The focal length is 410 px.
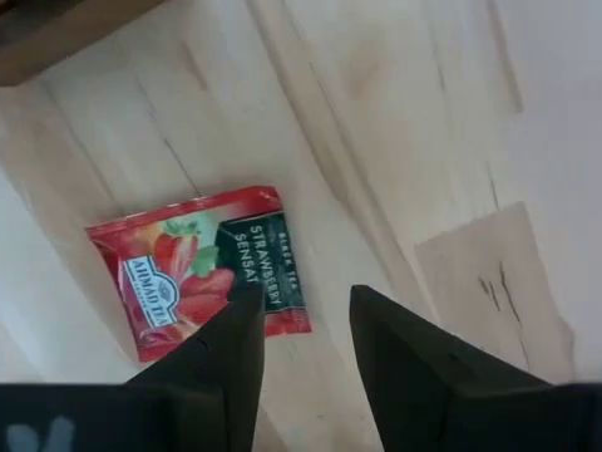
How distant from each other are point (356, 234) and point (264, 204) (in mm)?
38

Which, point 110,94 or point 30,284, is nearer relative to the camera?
point 110,94

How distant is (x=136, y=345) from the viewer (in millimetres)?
171

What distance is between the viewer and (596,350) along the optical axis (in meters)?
0.179

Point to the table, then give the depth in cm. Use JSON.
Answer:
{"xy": [393, 113], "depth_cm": 14.7}

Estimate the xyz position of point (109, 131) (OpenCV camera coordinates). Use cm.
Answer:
(-7.1, -3.5, 14.6)

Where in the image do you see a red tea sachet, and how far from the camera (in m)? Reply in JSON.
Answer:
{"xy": [200, 289], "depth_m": 0.160}

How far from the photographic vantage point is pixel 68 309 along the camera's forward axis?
168mm

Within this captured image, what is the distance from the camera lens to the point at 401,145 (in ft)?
0.495

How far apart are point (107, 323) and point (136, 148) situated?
3.05 inches

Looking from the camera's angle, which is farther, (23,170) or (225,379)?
(23,170)

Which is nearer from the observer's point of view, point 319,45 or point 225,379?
point 225,379

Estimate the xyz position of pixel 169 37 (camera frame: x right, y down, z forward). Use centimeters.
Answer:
(-4.5, -6.5, 13.7)

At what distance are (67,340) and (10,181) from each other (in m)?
0.073

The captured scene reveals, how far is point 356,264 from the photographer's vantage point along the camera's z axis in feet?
0.539

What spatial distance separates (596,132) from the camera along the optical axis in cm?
15.2

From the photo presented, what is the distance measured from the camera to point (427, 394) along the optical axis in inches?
2.62

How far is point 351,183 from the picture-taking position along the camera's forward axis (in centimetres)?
15.5

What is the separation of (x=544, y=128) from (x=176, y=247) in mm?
141
